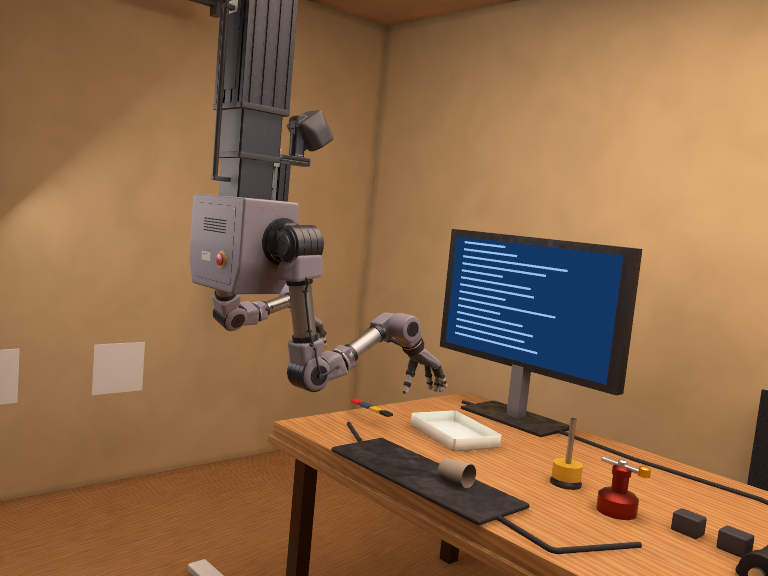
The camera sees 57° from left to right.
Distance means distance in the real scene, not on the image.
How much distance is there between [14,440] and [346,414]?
173.2 cm

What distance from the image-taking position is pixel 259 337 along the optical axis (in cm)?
412.8

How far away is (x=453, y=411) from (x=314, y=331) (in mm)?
1012

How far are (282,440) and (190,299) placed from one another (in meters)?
1.587

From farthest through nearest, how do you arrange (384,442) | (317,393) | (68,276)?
(317,393), (68,276), (384,442)

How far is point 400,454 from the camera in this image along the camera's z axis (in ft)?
7.301

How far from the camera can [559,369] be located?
8.638 feet

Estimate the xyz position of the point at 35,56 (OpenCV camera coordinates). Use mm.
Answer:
(-1553, -1032, 3131)

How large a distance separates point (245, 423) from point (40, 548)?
1405mm

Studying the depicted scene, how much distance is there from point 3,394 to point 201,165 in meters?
1.471

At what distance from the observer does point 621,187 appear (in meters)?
3.250

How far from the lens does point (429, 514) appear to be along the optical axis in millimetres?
1927

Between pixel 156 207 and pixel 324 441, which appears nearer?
pixel 324 441

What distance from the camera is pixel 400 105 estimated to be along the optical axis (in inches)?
171.20

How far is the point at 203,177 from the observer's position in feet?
12.304

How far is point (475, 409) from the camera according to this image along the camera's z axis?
9.379 feet

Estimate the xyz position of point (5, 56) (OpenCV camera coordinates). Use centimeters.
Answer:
(-164.5, -100.6, 305.3)

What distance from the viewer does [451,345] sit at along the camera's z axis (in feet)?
9.989

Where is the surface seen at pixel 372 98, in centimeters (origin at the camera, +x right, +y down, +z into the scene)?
(-7.3, -119.8, 444.2)

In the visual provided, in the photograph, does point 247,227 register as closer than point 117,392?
Yes

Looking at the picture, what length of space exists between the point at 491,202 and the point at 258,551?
2.110 metres

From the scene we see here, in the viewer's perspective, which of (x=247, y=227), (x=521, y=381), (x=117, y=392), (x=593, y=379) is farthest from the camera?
(x=117, y=392)

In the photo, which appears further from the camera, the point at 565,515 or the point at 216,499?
the point at 216,499
